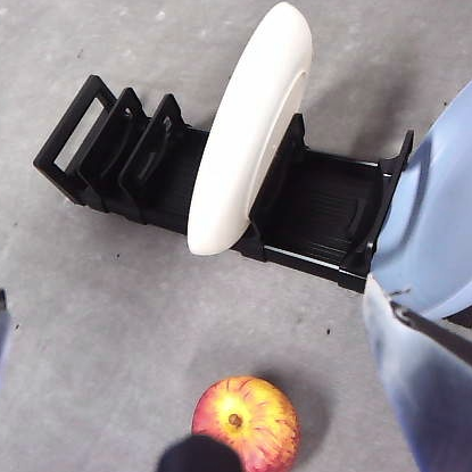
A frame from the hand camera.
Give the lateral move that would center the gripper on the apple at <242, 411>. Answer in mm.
right: 34 millimetres
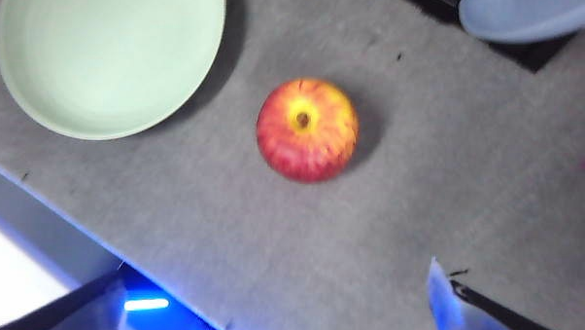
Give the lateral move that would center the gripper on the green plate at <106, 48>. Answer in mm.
left: 151 millimetres
